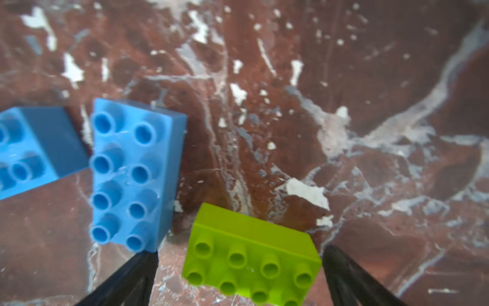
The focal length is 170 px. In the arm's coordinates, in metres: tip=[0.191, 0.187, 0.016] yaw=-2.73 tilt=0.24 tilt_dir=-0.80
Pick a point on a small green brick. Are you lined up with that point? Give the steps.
Small green brick: at (248, 256)
Spot straight below the gripper: (236, 252)
Offset right in the picture ≈ 0.007 m
Offset up in the picture ≈ 0.009 m (measured in the arm's xy plane; from this camera angle, the point appears below the landing spot)
Picture right, in the arm's axes = (cos(yaw), sin(yaw)) = (cos(-2.73), sin(-2.73)) = (-0.916, -0.400)
Picture up, in the arm's axes = (-sin(yaw), cos(yaw)) = (0.400, -0.916)
Move = offset right × picture right + offset up × picture up = 0.007 × (-0.916, -0.400) + 0.009 × (0.400, -0.916) = (-0.003, -0.011) m
New position = tip + move = (0.191, 0.187) + (-0.003, -0.011) = (0.188, 0.176) m
Length of the move = √((-0.003)² + (-0.011)²) = 0.011 m
Lined up (within 0.02 m)? 0.011 < 0.02, so yes
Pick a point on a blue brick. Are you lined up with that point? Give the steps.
Blue brick: at (138, 134)
Spot straight below the gripper: (236, 252)
Offset right in the picture ≈ -0.038 m
Offset up in the picture ≈ 0.062 m
Picture right, in the arm's axes = (cos(yaw), sin(yaw)) = (cos(-2.73), sin(-2.73)) = (-0.916, -0.400)
Picture up, in the arm's axes = (-sin(yaw), cos(yaw)) = (0.400, -0.916)
Move = offset right × picture right + offset up × picture up = -0.038 × (-0.916, -0.400) + 0.062 × (0.400, -0.916) = (0.060, -0.042) m
New position = tip + move = (0.191, 0.187) + (0.060, -0.042) = (0.251, 0.145) m
Length of the move = √(0.060² + (-0.042)²) = 0.073 m
Lined up (within 0.02 m)? 0.073 ≥ 0.02, so no
